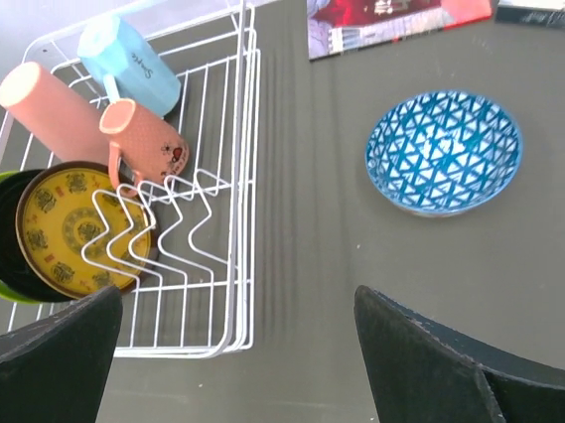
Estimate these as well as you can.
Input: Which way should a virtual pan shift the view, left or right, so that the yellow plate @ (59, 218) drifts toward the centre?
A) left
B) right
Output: A) left
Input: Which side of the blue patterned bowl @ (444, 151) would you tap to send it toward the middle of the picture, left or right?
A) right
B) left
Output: A) right
